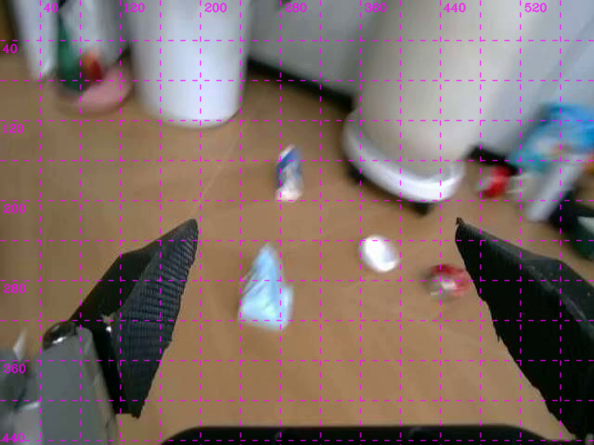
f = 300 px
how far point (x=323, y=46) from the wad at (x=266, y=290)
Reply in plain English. My estimate is 0.963 m.
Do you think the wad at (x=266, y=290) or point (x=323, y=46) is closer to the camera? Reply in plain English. The wad at (x=266, y=290) is closer to the camera.
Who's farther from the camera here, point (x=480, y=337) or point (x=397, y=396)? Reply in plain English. Point (x=480, y=337) is more distant.
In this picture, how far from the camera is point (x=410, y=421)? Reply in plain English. Roughly 0.544 m from the viewpoint.
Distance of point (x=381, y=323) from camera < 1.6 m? yes
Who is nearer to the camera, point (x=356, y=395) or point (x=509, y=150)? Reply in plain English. Point (x=356, y=395) is the nearer one.
